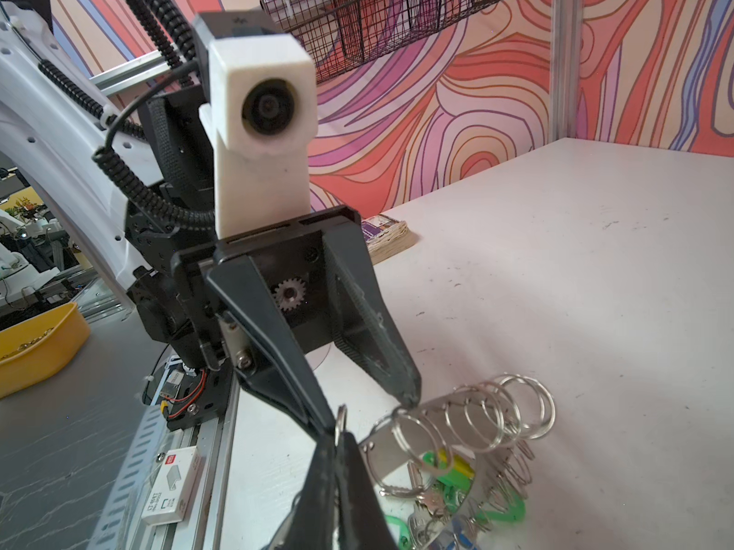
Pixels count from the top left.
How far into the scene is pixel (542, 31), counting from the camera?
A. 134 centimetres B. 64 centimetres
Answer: B.
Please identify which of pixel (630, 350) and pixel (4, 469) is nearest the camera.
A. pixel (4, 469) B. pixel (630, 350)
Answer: B.
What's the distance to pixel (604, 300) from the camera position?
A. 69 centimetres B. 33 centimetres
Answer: B.
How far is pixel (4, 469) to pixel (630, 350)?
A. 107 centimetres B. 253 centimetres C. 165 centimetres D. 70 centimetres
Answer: D.
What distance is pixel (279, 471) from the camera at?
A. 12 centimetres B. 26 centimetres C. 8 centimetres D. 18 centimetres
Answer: B.
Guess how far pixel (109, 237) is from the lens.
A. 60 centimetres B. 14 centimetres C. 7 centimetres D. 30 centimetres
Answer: D.
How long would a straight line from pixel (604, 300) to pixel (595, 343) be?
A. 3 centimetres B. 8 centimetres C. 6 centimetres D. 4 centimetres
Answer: C.
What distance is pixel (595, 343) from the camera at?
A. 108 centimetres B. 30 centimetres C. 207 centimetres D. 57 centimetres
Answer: B.
